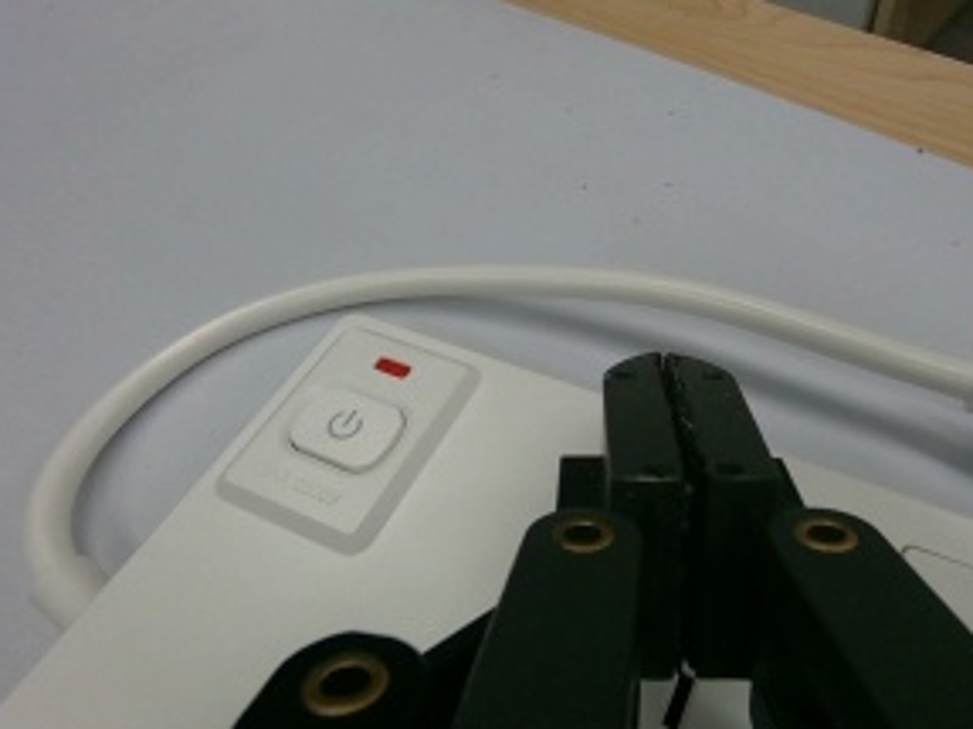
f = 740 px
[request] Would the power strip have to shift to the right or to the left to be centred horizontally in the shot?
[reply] Right.
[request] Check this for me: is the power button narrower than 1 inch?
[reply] Yes.
